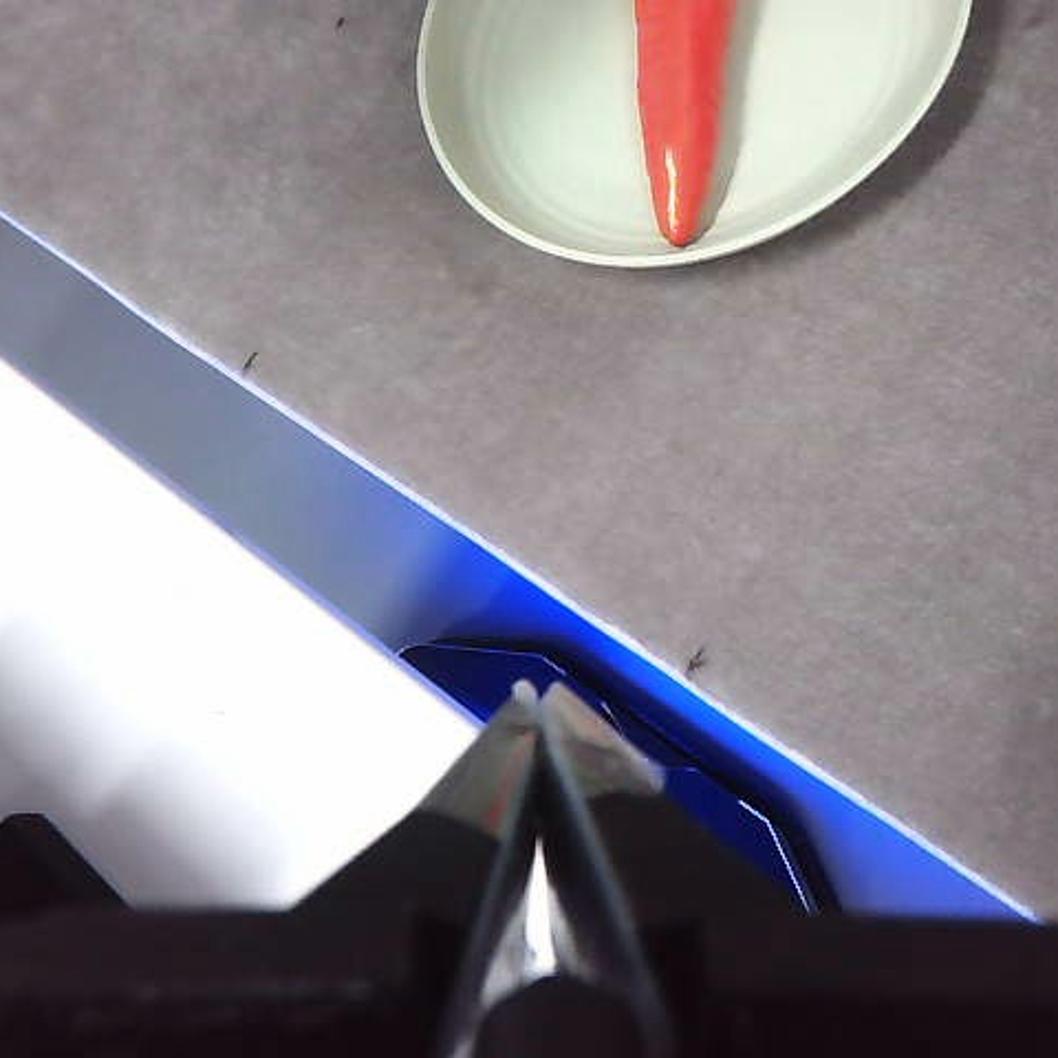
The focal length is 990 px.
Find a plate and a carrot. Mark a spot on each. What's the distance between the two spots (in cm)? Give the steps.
Plate: at (527, 82), depth ~ 40.0 cm
Carrot: at (684, 34), depth ~ 34.4 cm
Offset across the image ~ 5.5 cm
Depth offset = 40.0 - 34.4 = 5.6 cm
Straight-line distance = sqrt(offset across the image**2 + depth offset**2) = sqrt(5.5**2 + 5.6**2) = 7.8 cm
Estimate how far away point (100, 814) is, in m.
0.382
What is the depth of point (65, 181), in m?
0.460
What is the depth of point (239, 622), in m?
0.381
